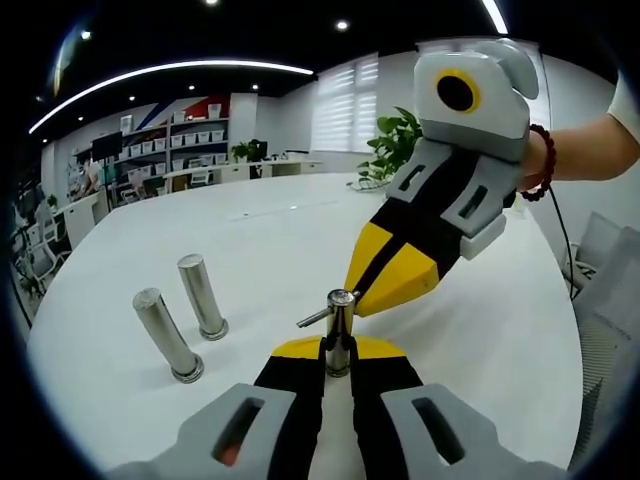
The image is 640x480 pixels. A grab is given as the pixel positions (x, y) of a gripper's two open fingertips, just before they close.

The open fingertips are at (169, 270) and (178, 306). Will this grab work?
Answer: No

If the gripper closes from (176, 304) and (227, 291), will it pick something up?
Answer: Yes

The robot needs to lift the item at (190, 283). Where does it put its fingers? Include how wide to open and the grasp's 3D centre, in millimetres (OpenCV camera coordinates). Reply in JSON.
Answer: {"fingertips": [[176, 306], [226, 289]], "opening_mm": 42, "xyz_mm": [-95, 39, 126]}

